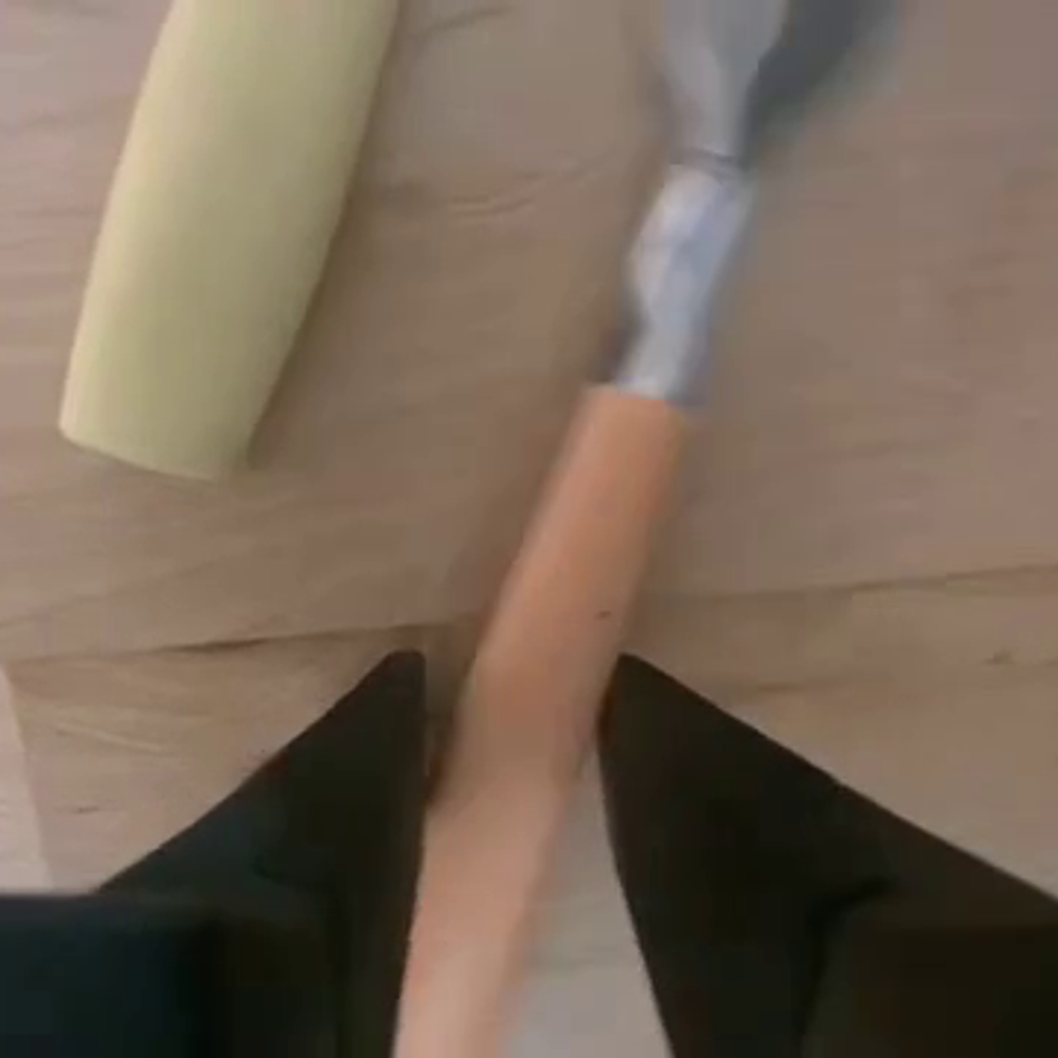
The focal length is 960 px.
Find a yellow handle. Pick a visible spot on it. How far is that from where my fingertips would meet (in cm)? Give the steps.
Where the fingertips would meet: at (516, 693), depth ≈ 10.9 cm
Yellow handle: at (218, 218), depth ≈ 8.7 cm
Forward = object depth - fingertip depth = 8.7 - 10.9 = -2.2 cm
Right of the fingertips ≈ -2.9 cm
Down from the fingertips ≈ -4.7 cm
Total distance = √(forward² + right² + down²) = √((-2.2)² + (-2.9)² + (-4.7)²) = 5.9 cm
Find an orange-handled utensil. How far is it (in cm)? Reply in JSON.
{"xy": [524, 630], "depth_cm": 9.5}
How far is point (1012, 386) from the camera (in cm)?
10.2
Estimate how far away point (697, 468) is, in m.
0.10
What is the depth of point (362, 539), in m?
0.10
